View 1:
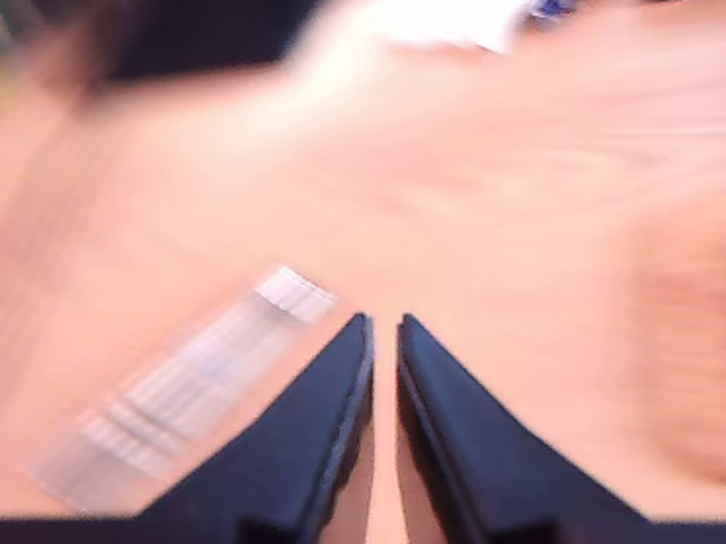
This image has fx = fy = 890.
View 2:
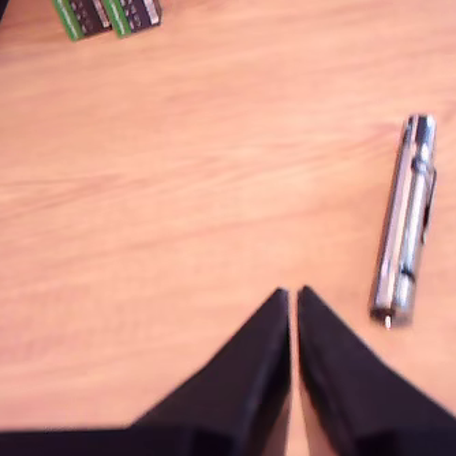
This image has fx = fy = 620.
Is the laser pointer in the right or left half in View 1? left
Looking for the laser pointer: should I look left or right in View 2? right
